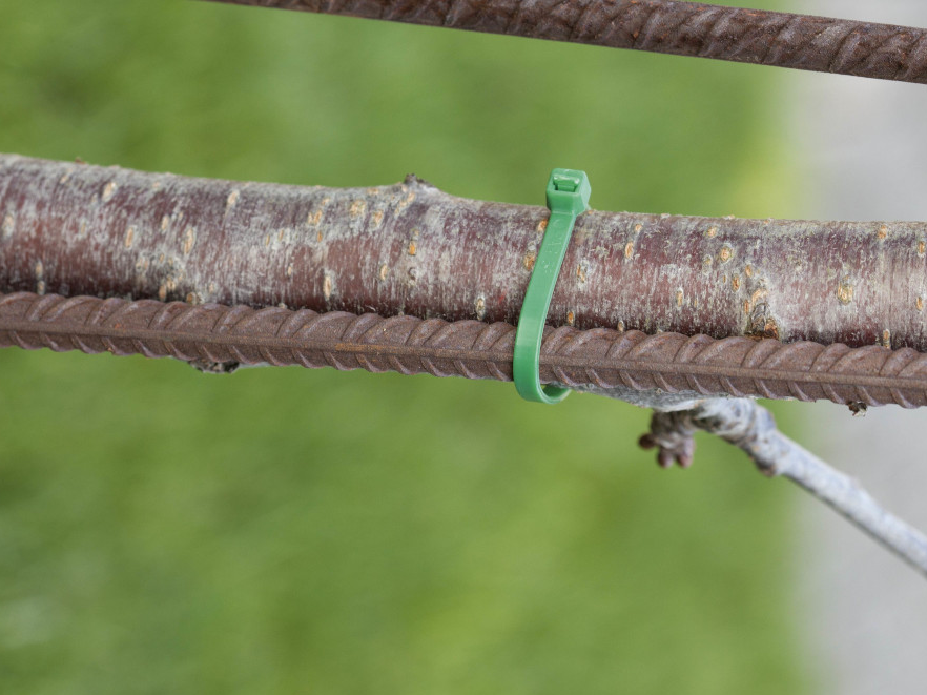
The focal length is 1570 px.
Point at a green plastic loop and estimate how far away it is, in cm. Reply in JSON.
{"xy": [543, 282], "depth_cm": 27.7}
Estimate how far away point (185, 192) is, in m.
0.302
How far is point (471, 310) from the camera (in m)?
0.285
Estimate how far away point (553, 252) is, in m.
0.280
